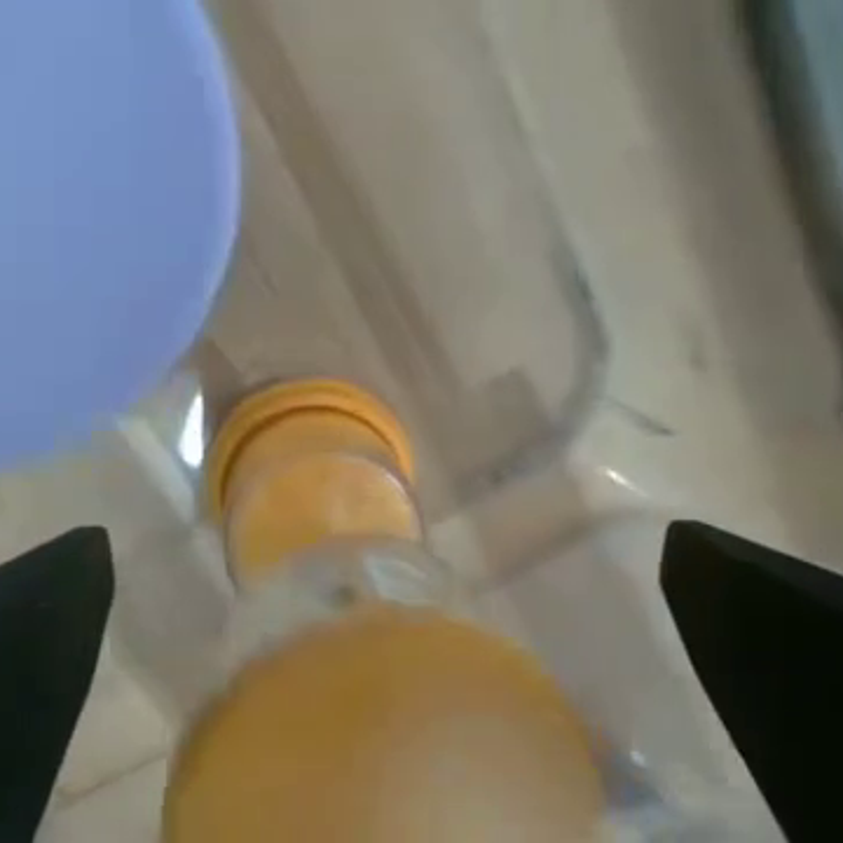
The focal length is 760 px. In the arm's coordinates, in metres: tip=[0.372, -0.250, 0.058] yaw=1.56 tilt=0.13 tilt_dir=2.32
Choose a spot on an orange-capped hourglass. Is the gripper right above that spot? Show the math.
Orange-capped hourglass: pixel (329, 588)
Where the gripper would land: (404, 549)
Error right in the picture ≈ -0.014 m
Error up in the picture ≈ 0.009 m (measured in the arm's xy plane; from this camera angle, the point appears below the landing spot)
Picture right, in the arm's axes = (cos(yaw), sin(yaw)) = (cos(1.56), sin(1.56)) = (0.011, 1.000)
Picture up, in the arm's axes = (-sin(yaw), cos(yaw)) = (-1.000, 0.011)
Move = error right * picture right + error up * picture up = -0.014 * (0.011, 1.000) + 0.009 * (-1.000, 0.011) = (-0.009, -0.014) m
New position = tip + move = (0.372, -0.250) + (-0.009, -0.014) = (0.363, -0.264) m
Length of the move = sqrt((-0.009)^2 + (-0.014)^2) = 0.017 m
Lined up (within 0.02 m)? 0.017 < 0.02, so yes
